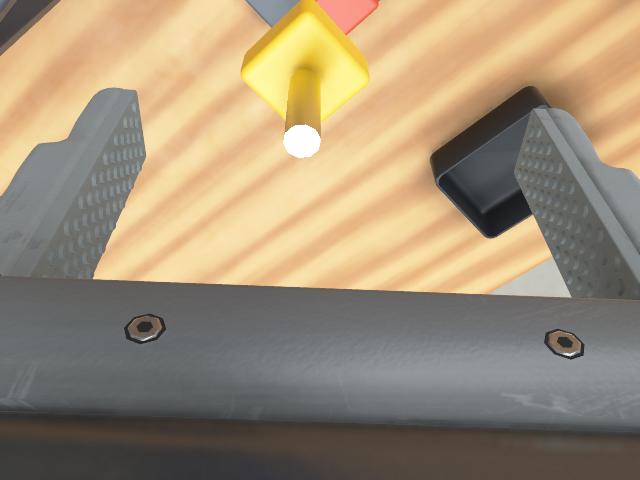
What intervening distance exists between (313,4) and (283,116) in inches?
2.27

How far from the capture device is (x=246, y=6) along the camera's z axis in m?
0.51

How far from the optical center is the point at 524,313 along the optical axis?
0.08 meters

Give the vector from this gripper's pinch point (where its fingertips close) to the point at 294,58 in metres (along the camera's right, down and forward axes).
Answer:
(-0.016, -0.061, 0.139)

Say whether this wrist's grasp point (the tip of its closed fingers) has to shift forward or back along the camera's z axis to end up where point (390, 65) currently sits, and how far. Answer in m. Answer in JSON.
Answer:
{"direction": "forward", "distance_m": 0.385}

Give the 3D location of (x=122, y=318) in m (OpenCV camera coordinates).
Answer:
(-0.024, 0.009, 0.073)

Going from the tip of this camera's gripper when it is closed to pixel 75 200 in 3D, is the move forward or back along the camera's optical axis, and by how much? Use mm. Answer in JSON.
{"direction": "back", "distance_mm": 46}

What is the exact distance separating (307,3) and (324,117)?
57mm

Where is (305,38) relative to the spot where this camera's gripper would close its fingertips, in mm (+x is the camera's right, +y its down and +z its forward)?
(-11, -69, 133)

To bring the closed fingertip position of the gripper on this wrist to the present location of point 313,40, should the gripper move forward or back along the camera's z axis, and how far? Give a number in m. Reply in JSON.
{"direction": "forward", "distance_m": 0.133}

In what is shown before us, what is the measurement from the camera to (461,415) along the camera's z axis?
0.07m

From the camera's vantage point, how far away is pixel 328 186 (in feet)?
2.06

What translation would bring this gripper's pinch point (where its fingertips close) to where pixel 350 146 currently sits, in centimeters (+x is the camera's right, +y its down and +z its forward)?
(2.6, -6.4, 43.6)

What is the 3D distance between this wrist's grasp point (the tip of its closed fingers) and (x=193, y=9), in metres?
0.41

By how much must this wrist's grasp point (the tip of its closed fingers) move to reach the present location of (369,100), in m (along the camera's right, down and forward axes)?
(0.043, -0.102, 0.406)

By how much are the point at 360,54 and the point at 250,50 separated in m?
0.06

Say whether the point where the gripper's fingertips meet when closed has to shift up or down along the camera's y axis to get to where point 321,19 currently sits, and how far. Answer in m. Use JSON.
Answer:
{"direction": "up", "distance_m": 0.079}

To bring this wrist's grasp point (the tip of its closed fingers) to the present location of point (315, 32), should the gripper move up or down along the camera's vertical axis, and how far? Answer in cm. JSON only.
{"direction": "up", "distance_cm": 7.2}

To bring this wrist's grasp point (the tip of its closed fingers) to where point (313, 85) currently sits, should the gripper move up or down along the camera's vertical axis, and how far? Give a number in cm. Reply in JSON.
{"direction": "up", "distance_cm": 4.5}

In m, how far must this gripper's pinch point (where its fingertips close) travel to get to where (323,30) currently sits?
0.15
